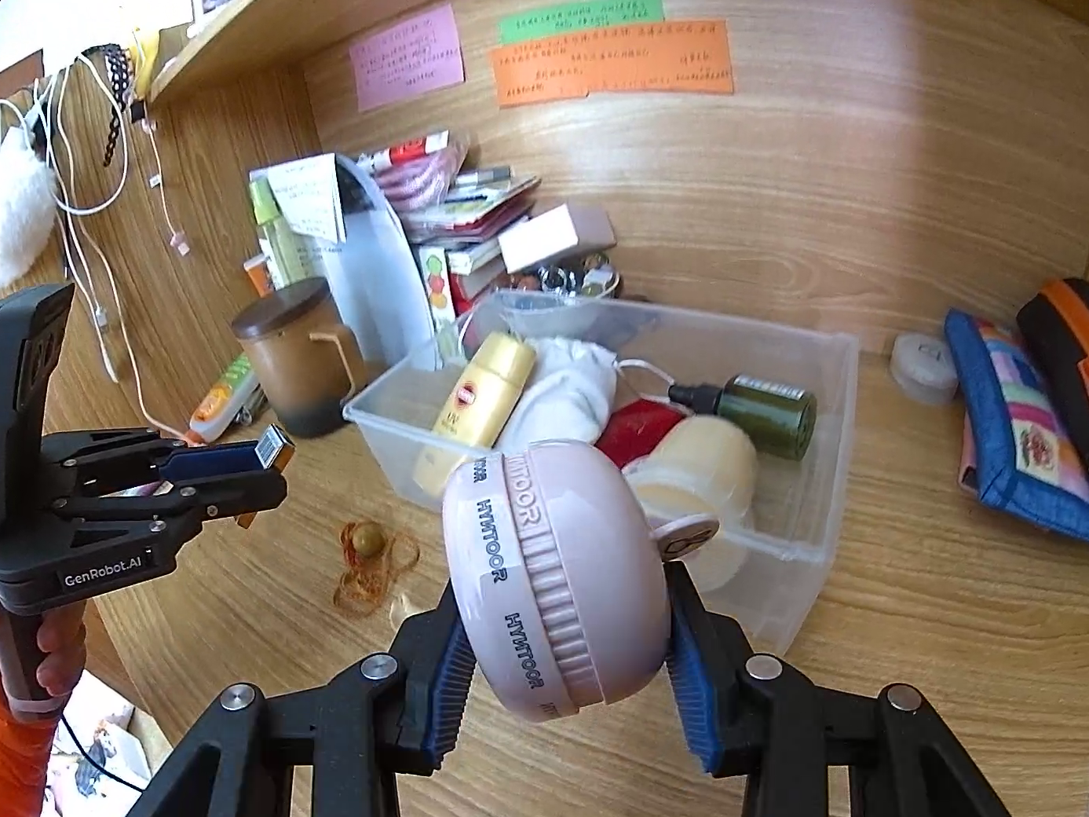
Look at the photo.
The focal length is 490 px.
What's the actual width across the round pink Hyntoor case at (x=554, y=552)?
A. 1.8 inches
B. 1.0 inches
A.
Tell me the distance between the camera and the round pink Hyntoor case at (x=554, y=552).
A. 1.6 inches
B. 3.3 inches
B.
